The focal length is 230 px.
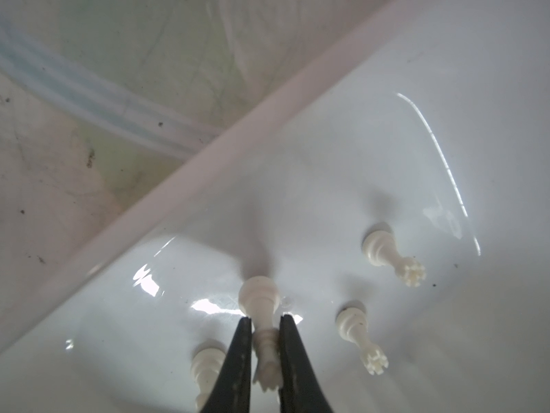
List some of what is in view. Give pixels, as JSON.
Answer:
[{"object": "white tub", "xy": [194, 171]}]

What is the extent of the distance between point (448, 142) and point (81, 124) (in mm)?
168

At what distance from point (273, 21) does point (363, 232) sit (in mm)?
103

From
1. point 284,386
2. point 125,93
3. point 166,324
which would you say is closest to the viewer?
point 284,386

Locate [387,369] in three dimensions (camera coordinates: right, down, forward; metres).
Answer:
(0.066, 0.090, 0.143)

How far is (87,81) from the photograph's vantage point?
9.1 centimetres

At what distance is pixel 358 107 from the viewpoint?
10.6 cm

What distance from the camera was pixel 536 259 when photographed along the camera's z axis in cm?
11.6

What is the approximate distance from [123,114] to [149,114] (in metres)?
0.01

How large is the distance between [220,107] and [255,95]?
1.7 centimetres

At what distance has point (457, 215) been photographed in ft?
0.42

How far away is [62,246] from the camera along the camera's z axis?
106 mm

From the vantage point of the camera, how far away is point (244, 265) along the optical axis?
0.12 metres

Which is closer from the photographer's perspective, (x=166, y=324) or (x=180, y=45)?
(x=180, y=45)

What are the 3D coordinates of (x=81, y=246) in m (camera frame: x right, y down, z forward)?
(-0.092, 0.018, 0.107)

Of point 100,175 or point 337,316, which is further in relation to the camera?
point 337,316

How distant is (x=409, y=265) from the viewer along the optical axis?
0.341 ft

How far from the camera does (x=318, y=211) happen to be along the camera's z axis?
11.8 centimetres
